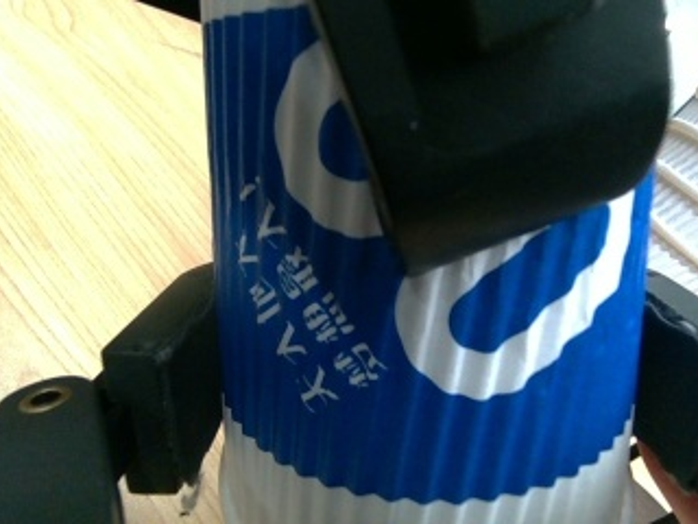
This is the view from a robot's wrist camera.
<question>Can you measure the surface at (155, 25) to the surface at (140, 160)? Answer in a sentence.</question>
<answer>From the surface at (155, 25) to the surface at (140, 160) it is 0.215 metres.</answer>
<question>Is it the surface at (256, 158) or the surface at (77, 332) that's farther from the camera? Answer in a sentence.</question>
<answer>In terms of distance to the camera, between the surface at (256, 158) and the surface at (77, 332) the larger belongs to the surface at (77, 332).</answer>
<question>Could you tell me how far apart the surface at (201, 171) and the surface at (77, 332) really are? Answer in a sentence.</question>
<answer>The surface at (201, 171) and the surface at (77, 332) are 0.136 metres apart.</answer>
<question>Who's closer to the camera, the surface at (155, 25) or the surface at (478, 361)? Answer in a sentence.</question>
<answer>Between the surface at (155, 25) and the surface at (478, 361), the one closer to the camera is the surface at (478, 361).</answer>
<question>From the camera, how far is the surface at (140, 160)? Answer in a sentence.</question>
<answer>The surface at (140, 160) is at a depth of 0.246 metres.</answer>
